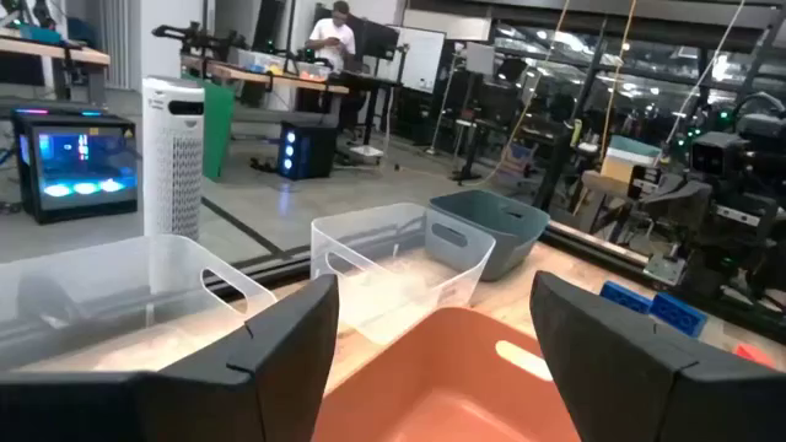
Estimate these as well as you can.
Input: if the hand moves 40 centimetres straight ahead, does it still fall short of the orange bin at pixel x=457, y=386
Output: no
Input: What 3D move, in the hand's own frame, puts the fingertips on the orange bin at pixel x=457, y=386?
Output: right 1.5 inches, down 6.9 inches, forward 6.3 inches
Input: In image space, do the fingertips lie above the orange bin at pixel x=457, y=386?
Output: yes
